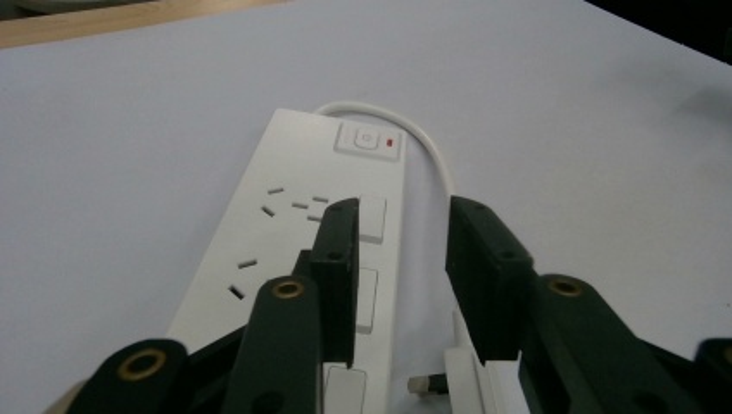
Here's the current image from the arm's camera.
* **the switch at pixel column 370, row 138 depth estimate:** 22.5 centimetres.
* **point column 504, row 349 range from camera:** 7.9 centimetres.
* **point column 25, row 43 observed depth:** 31.7 centimetres.
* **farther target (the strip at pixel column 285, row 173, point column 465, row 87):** Point column 465, row 87.
